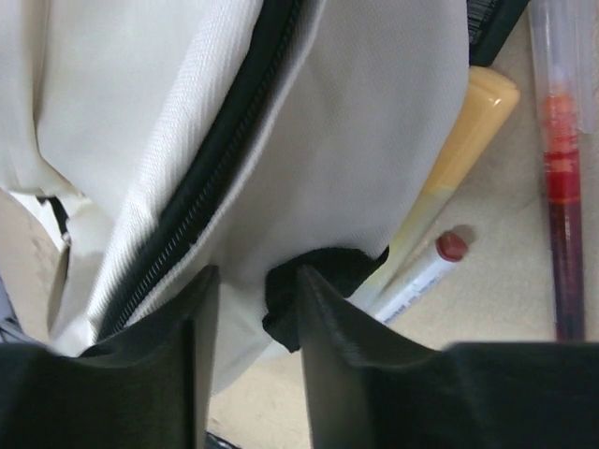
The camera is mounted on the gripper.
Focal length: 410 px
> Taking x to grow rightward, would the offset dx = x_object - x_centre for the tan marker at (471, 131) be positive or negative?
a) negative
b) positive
b
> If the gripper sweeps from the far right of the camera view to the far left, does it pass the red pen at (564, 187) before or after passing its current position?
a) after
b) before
b
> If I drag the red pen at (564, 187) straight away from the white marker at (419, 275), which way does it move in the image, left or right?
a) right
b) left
a
